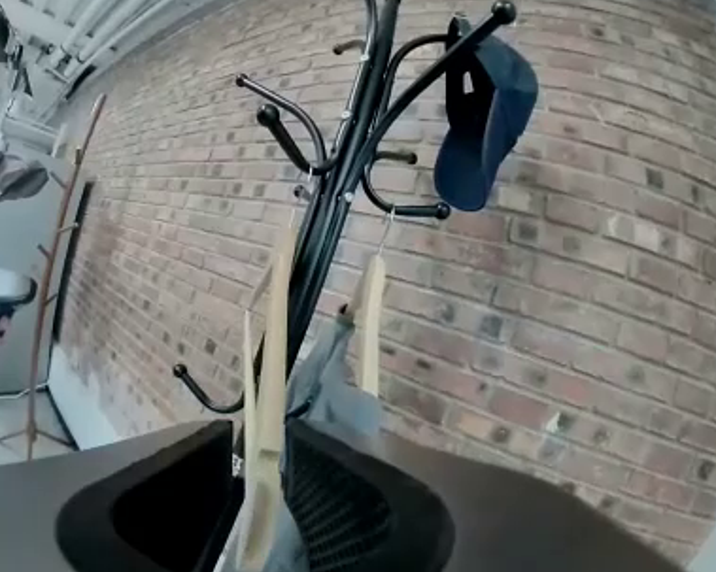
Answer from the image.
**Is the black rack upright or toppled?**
Upright

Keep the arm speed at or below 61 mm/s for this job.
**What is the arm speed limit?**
The arm speed limit is 61 mm/s.

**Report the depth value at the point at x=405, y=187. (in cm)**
61.1

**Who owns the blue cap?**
Can't tell from the photo

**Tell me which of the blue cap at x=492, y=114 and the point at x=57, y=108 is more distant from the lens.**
point at x=57, y=108

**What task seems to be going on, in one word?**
Hanging

